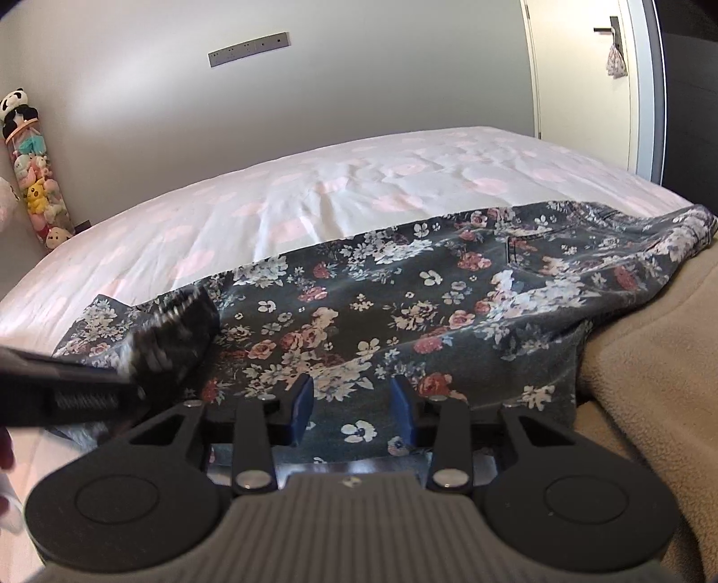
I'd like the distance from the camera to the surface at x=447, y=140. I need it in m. 0.807 m, roughly.
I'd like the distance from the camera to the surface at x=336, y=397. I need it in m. 0.182 m, roughly.
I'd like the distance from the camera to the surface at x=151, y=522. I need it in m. 0.040 m, roughly.
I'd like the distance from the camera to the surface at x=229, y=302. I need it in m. 0.292 m, roughly.
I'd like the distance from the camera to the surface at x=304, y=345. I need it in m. 0.233 m, roughly.
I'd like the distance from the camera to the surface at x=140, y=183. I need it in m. 1.546 m, roughly.
